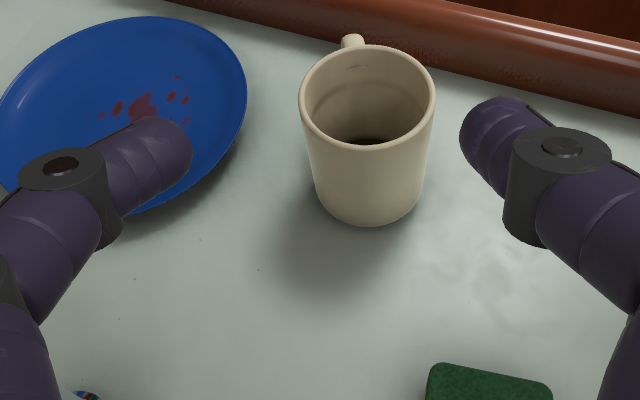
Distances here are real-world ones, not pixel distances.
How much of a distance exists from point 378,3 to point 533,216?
37.5cm

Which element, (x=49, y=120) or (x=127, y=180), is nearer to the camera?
(x=127, y=180)

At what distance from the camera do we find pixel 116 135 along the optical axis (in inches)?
4.98

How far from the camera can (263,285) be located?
39.3 cm

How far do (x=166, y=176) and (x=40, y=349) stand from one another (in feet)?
0.169

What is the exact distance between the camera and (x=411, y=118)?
15.51 inches

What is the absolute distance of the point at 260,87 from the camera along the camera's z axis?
19.00 inches

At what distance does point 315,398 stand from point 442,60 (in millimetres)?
272

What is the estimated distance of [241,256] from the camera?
1.330 ft

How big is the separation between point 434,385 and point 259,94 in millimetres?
267

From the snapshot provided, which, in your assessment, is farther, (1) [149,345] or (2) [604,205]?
(1) [149,345]

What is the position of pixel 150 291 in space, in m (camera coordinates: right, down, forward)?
(-0.113, 0.061, 0.398)

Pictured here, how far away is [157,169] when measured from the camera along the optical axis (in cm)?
12.6

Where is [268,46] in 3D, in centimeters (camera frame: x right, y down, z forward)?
(-4.4, -13.0, 50.6)

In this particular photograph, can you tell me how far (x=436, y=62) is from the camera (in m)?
0.471

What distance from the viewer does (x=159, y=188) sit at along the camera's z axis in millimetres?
128

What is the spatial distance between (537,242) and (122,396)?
31.8 centimetres

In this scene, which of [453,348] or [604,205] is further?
[453,348]

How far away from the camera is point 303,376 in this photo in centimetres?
36.0

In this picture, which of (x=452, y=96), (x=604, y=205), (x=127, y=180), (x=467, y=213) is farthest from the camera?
(x=452, y=96)

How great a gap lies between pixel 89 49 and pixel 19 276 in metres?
0.458

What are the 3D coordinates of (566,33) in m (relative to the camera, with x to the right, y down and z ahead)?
(0.172, -0.116, 0.417)

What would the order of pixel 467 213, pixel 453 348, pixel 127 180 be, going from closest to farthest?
pixel 127 180
pixel 453 348
pixel 467 213
